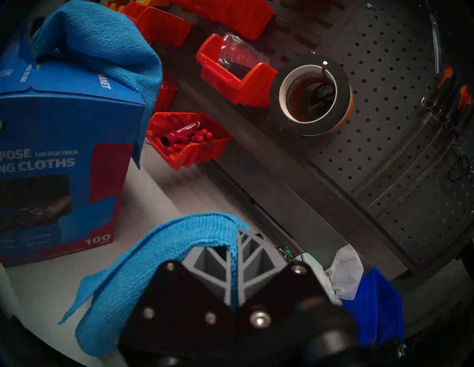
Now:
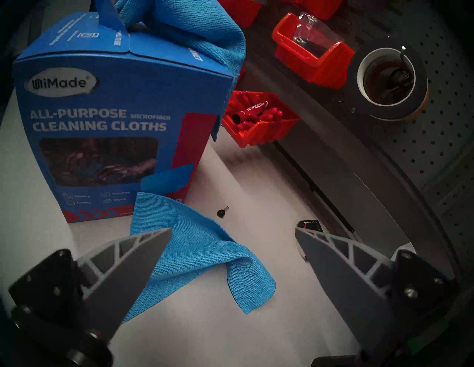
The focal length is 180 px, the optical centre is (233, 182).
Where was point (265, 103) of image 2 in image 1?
[197, 123]
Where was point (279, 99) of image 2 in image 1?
[211, 119]
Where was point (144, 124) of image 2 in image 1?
[50, 161]
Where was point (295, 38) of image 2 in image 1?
[220, 59]
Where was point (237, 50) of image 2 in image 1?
[153, 74]
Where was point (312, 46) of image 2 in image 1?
[237, 68]
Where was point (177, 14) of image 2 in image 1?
[85, 41]
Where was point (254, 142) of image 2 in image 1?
[188, 164]
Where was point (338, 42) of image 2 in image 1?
[260, 63]
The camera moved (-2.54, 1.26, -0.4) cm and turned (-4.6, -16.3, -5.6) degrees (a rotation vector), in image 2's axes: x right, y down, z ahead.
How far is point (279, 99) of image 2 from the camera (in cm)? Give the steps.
Same point in image 1: (211, 119)
Lens distortion: small
Corrected for the turn = (211, 119) rotated by (4.6, 16.3, 5.6) degrees = (270, 102)
Shift in x = 270 - 279 = -9 px, too small to triangulate
Depth ~ 41.5 cm
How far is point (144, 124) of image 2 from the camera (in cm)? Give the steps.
Same point in image 1: (50, 161)
Lens distortion: too large to triangulate
Depth ~ 15.9 cm
